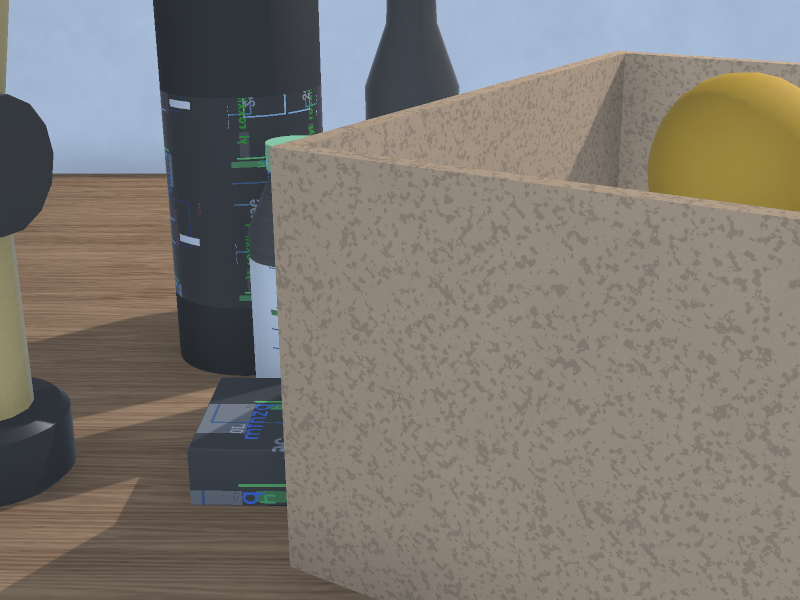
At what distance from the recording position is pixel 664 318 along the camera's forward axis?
0.341 m

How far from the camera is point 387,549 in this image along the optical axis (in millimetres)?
431

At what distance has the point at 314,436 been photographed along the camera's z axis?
435mm

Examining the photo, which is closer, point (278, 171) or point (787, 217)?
point (787, 217)

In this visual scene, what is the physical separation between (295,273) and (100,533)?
15.7 centimetres

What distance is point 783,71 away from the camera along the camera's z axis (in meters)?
0.588

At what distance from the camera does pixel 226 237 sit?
62.1cm

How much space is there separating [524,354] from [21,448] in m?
0.249

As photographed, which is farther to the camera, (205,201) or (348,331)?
(205,201)

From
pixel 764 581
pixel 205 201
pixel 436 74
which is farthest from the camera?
pixel 436 74

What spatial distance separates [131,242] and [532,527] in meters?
0.582

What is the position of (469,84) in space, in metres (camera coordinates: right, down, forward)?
(0.066, -0.204, 1.096)

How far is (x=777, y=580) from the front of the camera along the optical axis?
1.130ft

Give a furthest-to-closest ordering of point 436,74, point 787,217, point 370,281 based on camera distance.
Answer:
point 436,74 > point 370,281 > point 787,217

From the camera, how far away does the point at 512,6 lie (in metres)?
1.070

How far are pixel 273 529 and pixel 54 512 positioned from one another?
0.099m

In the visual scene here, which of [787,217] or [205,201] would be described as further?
[205,201]

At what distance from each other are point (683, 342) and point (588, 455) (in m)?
0.053

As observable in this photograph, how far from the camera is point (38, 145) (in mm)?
495

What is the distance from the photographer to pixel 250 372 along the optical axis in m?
0.647

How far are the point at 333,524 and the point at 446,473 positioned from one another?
6.2cm

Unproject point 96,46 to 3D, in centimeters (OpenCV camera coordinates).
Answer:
(-28.8, -24.0, 109.8)

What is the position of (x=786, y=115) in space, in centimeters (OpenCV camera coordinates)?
(16.1, -7.7, 48.2)
